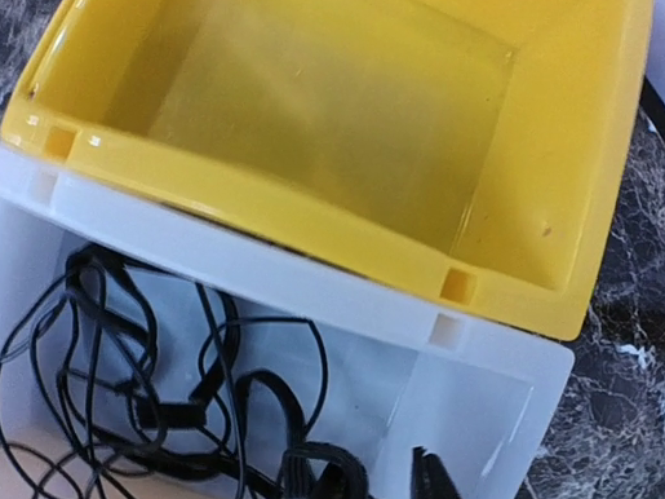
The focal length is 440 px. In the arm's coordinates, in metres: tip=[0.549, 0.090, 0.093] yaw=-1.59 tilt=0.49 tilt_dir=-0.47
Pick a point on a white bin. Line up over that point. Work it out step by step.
White bin: at (479, 407)
Spot straight below the gripper: (342, 384)
Gap right in the picture ~ 0.028 m
Gap up in the picture ~ 0.010 m, ignoring height (the point only appears below the landing spot because of the viewpoint)
Picture right, in the arm's axes = (cos(yaw), sin(yaw)) = (cos(-1.59), sin(-1.59)) = (-0.019, -1.000)
Picture up, in the arm's axes = (-sin(yaw), cos(yaw)) = (1.000, -0.019)
Move = gap right * picture right + gap up * picture up = 0.028 * (-0.019, -1.000) + 0.010 * (1.000, -0.019) = (0.009, -0.028) m
New position = tip + move = (0.549, 0.090) + (0.009, -0.028) = (0.558, 0.062) m
Distance to move = sqrt(0.009**2 + (-0.028)**2) = 0.029 m
Lined up to begin with (within 0.02 m)? 0.029 >= 0.02, so no
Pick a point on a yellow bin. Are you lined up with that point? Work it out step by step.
Yellow bin: at (404, 110)
Spot straight below the gripper: (342, 384)
Gap right in the picture ~ 0.023 m
Gap up in the picture ~ 0.103 m
Picture right, in the arm's axes = (cos(yaw), sin(yaw)) = (cos(-1.59), sin(-1.59)) = (-0.019, -1.000)
Picture up, in the arm's axes = (-sin(yaw), cos(yaw)) = (1.000, -0.019)
Move = gap right * picture right + gap up * picture up = 0.023 * (-0.019, -1.000) + 0.103 * (1.000, -0.019) = (0.103, -0.025) m
New position = tip + move = (0.549, 0.090) + (0.103, -0.025) = (0.652, 0.065) m
Distance to move = sqrt(0.103**2 + (-0.025)**2) = 0.106 m
Lined up (within 0.02 m)? 0.106 >= 0.02, so no
